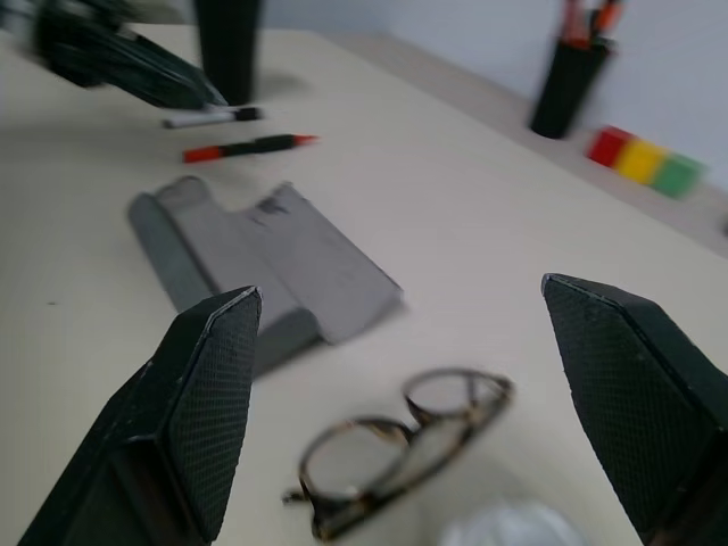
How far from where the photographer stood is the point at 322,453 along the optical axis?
0.695ft

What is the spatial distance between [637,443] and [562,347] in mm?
27

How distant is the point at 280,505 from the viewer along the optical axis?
0.625 ft

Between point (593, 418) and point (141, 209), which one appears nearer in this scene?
point (593, 418)

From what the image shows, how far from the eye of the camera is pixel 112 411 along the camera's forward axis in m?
0.060

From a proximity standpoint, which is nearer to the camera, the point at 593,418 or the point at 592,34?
the point at 593,418

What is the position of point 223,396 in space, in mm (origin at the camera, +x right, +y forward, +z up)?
(-23, 76, -21)

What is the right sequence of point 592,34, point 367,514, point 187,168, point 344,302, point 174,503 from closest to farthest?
1. point 174,503
2. point 367,514
3. point 344,302
4. point 187,168
5. point 592,34

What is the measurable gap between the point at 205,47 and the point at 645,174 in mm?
544

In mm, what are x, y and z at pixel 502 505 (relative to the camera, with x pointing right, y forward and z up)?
(64, 203, -107)

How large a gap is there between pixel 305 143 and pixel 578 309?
424mm

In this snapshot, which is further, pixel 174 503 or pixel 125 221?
pixel 125 221

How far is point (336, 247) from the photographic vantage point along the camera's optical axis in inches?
12.37

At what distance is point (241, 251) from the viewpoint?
0.287 m

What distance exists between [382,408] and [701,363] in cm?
18.7

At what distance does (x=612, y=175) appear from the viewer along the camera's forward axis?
1.867ft

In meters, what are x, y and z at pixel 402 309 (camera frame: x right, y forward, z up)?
(0.027, 0.297, -0.026)

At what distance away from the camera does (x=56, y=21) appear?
0.255 meters

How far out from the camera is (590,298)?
0.082 m

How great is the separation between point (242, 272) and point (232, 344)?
186mm

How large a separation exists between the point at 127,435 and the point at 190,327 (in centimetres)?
2.1

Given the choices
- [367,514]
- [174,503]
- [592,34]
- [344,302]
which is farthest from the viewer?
[592,34]

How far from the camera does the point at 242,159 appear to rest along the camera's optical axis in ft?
1.383
